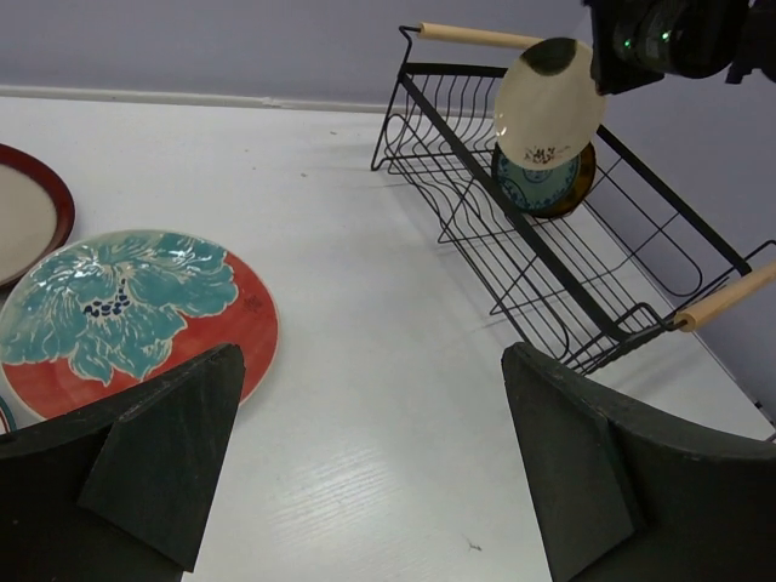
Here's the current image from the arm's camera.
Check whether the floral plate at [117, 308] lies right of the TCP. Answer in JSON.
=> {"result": false}
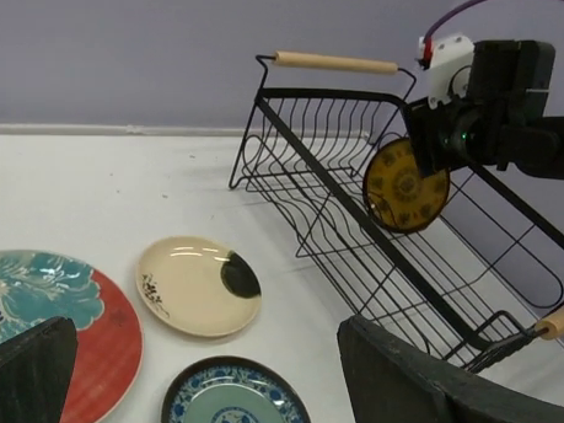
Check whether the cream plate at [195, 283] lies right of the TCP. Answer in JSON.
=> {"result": false}
